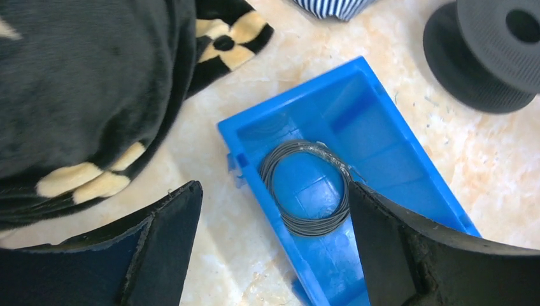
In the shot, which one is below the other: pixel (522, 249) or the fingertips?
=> pixel (522, 249)
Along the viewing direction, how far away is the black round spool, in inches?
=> 13.7 inches
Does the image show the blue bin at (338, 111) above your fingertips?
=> yes
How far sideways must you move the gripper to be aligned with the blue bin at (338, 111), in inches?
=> right: 2.9 inches
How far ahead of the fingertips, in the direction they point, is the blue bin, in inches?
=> 6.4 inches
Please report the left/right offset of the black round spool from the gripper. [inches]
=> right: 10.4 inches
